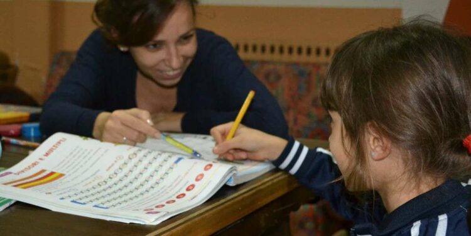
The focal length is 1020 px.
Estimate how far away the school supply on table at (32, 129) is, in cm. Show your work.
Endpoints: (20, 132), (41, 132)
Actual size ≈ 3.4 cm
Apparent size = 41 − 20 = 21 px
Depth = focal length × actual size / apparent size = 1020 × 3.4 / 21 = 165.1 cm
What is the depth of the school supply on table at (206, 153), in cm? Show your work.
Endpoints: (137, 144), (274, 167)
Actual size ≈ 21.2 cm
Apparent size = √((274 − 137)² + (167 − 144)²) = 139 px
Depth = focal length × actual size / apparent size = 1020 × 21.2 / 139 = 155.6 cm
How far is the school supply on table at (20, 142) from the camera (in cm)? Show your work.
Endpoints: (1, 139), (38, 146)
Actual size ≈ 6.0 cm
Apparent size = √((38 − 1)² + (146 − 139)²) = 38 px
Depth = focal length × actual size / apparent size = 1020 × 6.0 / 38 = 161.1 cm
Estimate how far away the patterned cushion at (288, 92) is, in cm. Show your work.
Endpoints: (246, 65), (326, 65)
Actual size ≈ 17.7 cm
Apparent size = 326 − 246 = 80 px
Depth = focal length × actual size / apparent size = 1020 × 17.7 / 80 = 225.7 cm
